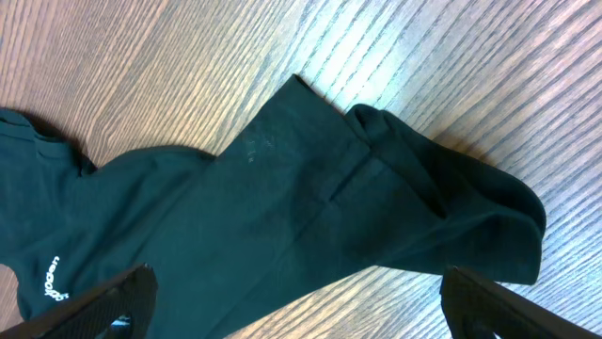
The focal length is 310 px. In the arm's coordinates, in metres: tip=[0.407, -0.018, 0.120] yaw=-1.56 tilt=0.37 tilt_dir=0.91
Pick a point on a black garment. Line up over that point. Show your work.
Black garment: at (333, 194)
Going straight down, the gripper lands at: (349, 185)
Gap right in the picture ≈ -0.011 m
Gap up in the picture ≈ -0.008 m
Picture right, in the arm's axes = (cos(yaw), sin(yaw)) = (cos(-1.56), sin(-1.56)) = (0.011, -1.000)
Picture up, in the arm's axes = (-sin(yaw), cos(yaw)) = (1.000, 0.011)
Move = gap right × picture right + gap up × picture up = -0.011 × (0.011, -1.000) + (-0.008) × (1.000, 0.011) = (-0.008, 0.011) m
New position = tip + move = (0.407, -0.018) + (-0.008, 0.011) = (0.399, -0.007) m
Distance to move = √((-0.008)² + 0.011²) = 0.014 m
Lined up before moving (within 0.02 m)? 0.014 < 0.02, so yes
